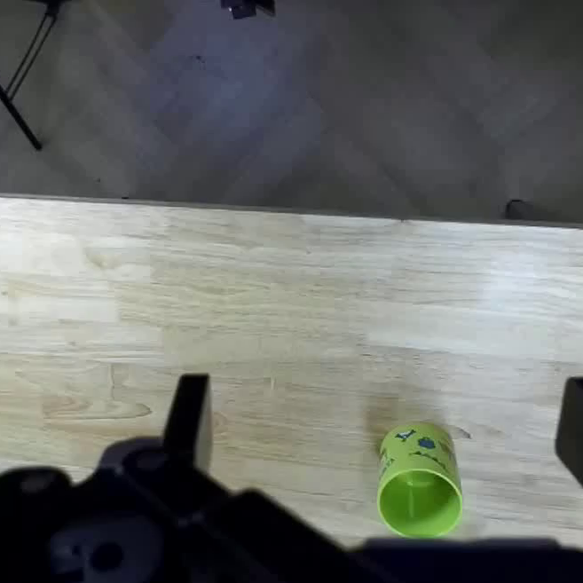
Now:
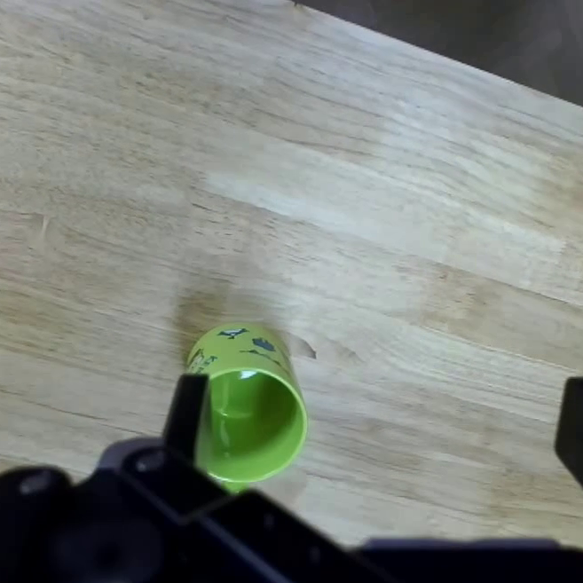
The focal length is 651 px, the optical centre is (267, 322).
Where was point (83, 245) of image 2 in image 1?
[298, 391]
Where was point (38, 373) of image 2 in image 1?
[286, 471]
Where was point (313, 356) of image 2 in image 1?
[469, 437]
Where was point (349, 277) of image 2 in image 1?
[482, 381]
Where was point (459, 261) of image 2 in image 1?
[567, 356]
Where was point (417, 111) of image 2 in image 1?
[506, 265]
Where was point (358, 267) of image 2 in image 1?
[487, 373]
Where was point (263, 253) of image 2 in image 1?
[416, 376]
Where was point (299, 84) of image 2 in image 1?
[416, 267]
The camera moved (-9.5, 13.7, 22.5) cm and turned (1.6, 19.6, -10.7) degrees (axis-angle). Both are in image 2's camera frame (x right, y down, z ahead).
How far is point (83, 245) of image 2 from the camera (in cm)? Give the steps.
Match in image 1: (298, 391)
Lens distortion: small
Without the rotation = (298, 391) rotated by (-1.6, -19.6, 10.7) degrees = (54, 396)
Parallax in y = 396 − 245 = 151 px
Pixels from centre = 396 − 322 = 74 px
Depth = (focal length × move down − pixels from centre × move ahead) / parallax = (651 × 13.7 − 74 × 22.5) / 151 = (8918.7 − 1665) / 151 = 7253.7 / 151 = 48.0 cm
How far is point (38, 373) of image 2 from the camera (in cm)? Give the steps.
Match in image 1: (286, 471)
Lens distortion: small
Without the rotation = (286, 471) rotated by (-1.6, -19.6, 10.7) degrees = (24, 479)
Parallax in y = 479 − 373 = 106 px
Pixels from centre = 479 − 322 = 157 px
Depth = (focal length × move down − pixels from centre × move ahead) / parallax = (651 × 13.7 − 157 × 22.5) / 106 = (8918.7 − 3532.5) / 106 = 5386.2 / 106 = 50.8 cm
